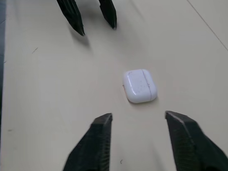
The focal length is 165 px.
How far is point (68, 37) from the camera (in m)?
0.282
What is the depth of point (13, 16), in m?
0.296
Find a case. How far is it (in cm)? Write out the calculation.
Pixel: (140, 86)
Edges: (134, 70), (144, 102)
Size in pixels = √((144 - 134)² + (102 - 70)²) = 34 px
True size ≈ 5.1 cm
Distance = focal length × true size / size in pixels = 165 × 5.1 / 34 = 24.7 cm
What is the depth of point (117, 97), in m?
0.236
